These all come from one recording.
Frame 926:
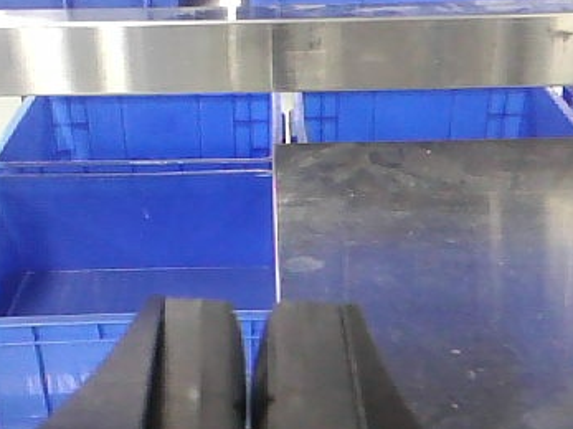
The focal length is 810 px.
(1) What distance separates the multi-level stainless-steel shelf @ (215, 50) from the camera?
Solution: 24.3 in.
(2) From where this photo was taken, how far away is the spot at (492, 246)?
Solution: 21.0 in.
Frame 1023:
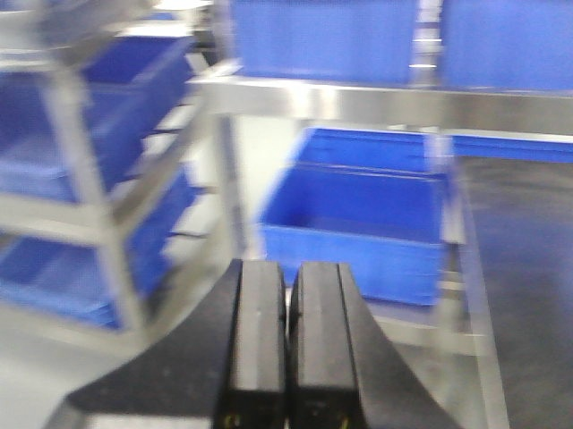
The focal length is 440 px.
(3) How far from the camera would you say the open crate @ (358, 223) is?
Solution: 44.6 in.
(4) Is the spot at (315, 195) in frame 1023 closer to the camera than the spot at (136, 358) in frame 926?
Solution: Nope.
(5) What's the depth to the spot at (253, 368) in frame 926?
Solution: 4.2 in.
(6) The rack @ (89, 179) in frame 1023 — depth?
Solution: 34.3 in.
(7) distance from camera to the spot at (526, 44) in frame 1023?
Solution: 24.8 in.
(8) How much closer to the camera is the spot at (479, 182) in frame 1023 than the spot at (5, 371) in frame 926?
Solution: 10.0 in.
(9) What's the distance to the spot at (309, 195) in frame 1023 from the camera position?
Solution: 45.2 in.
